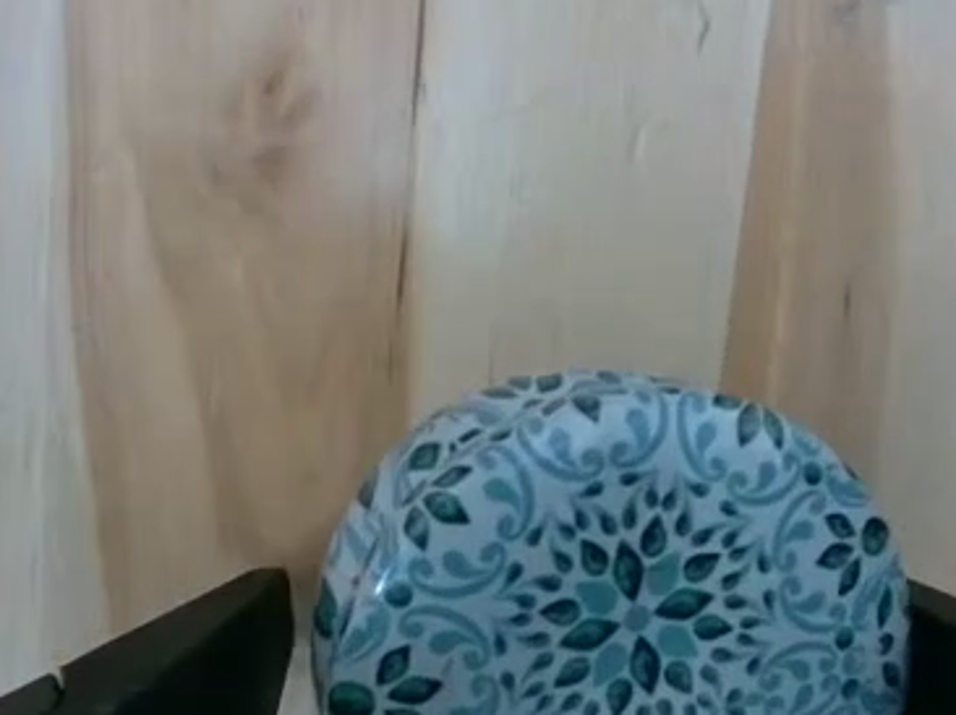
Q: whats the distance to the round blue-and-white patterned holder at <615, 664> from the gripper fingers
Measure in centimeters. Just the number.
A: 2.9
